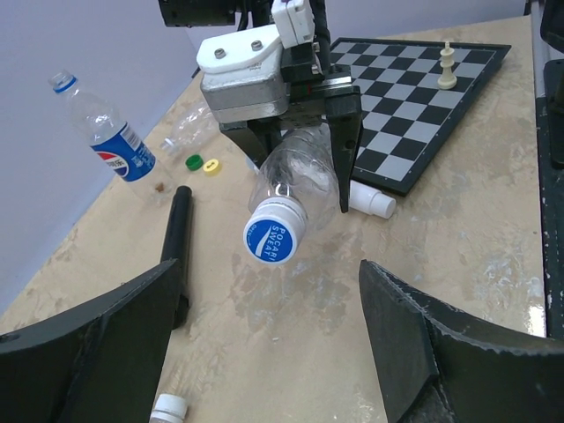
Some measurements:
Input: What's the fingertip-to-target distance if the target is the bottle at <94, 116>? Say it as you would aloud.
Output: Forty-two centimetres.
